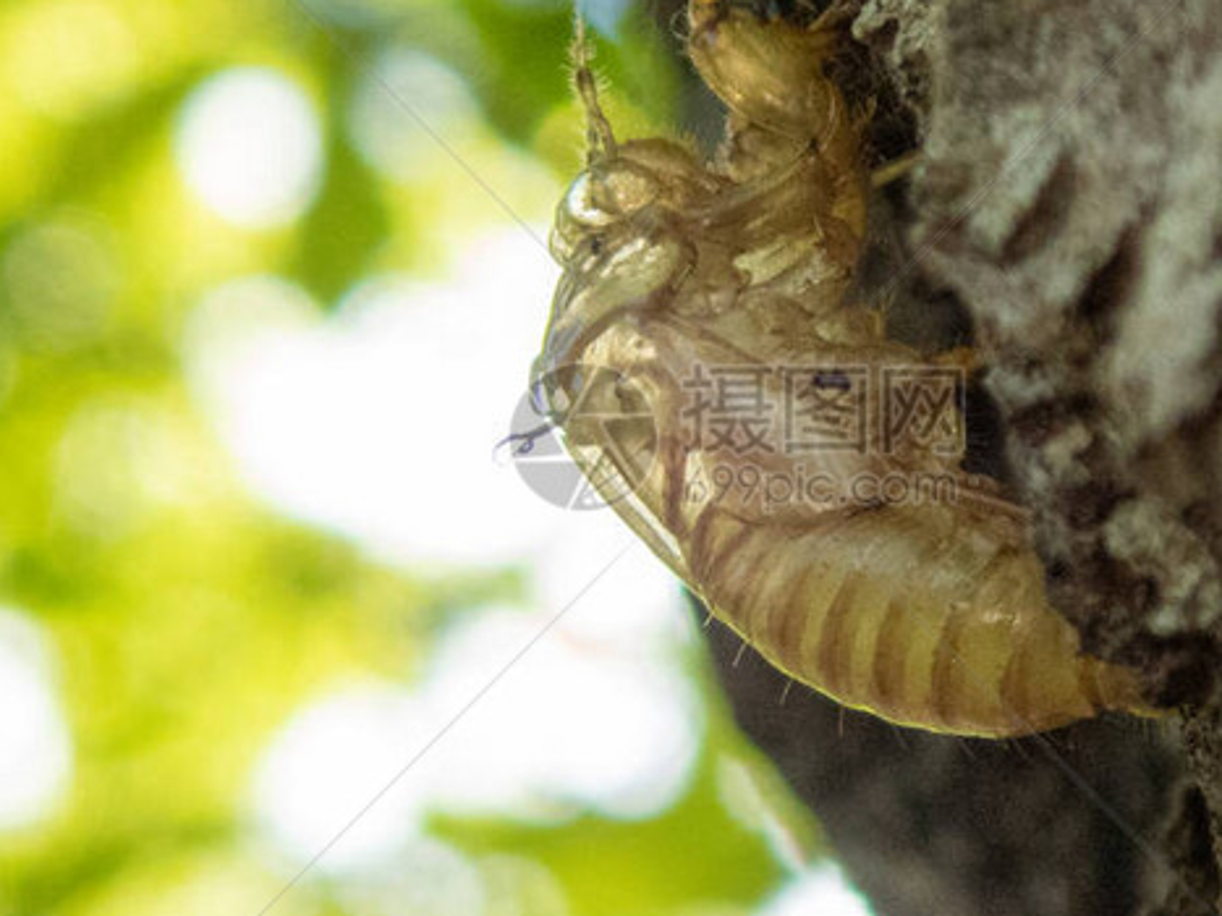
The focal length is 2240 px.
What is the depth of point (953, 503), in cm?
7.1
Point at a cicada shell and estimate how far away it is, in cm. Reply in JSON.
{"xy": [794, 399], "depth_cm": 7.5}
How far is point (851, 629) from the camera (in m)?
0.07
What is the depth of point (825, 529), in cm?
7.2
